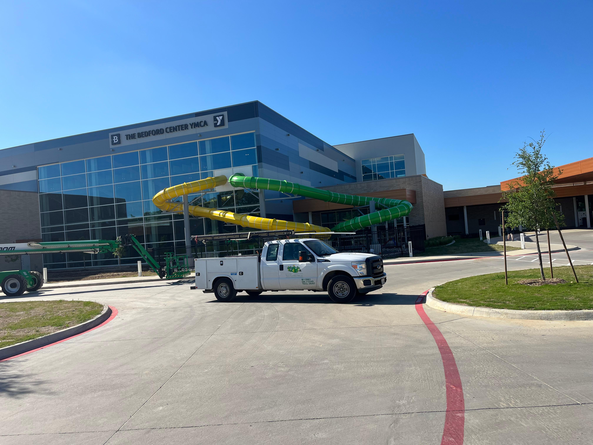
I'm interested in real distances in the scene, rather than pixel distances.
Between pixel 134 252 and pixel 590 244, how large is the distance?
3602 cm

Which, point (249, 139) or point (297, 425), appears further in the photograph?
point (249, 139)

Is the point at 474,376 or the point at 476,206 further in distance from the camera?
the point at 476,206

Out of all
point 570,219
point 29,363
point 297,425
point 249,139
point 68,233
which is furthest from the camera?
point 570,219

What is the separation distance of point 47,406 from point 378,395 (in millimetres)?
4377

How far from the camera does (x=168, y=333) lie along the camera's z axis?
963 cm

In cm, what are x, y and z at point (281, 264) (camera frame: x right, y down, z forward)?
(-47, 133, 1296)

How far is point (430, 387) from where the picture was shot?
5098 mm

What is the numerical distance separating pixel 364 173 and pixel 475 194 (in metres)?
16.1

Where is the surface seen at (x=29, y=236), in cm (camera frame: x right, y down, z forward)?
(-2555, 136, 3894)

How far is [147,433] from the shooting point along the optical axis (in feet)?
14.4

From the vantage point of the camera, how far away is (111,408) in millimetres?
5195

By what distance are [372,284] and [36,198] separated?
39885 millimetres

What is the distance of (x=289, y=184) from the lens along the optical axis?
31.8 m

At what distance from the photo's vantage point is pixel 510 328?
7.81 metres

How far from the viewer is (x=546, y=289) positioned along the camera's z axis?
10.3 metres

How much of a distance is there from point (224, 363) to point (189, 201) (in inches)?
1130

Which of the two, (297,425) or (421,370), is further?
(421,370)

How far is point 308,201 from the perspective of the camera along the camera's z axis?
127 ft

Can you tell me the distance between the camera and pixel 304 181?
40.7 meters

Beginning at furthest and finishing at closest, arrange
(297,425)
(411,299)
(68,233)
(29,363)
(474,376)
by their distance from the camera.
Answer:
(68,233) → (411,299) → (29,363) → (474,376) → (297,425)

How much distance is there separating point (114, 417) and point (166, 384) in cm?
112

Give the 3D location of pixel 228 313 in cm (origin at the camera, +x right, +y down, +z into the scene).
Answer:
(-198, 263, 1177)
